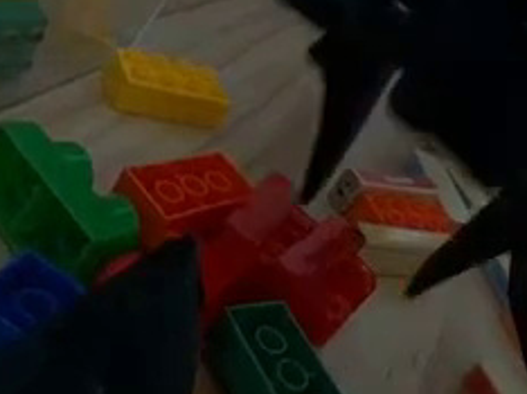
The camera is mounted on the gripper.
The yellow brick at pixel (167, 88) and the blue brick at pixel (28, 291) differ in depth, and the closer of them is the blue brick.
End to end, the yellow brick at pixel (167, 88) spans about 71 millimeters.
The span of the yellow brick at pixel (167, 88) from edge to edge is 36 millimeters.
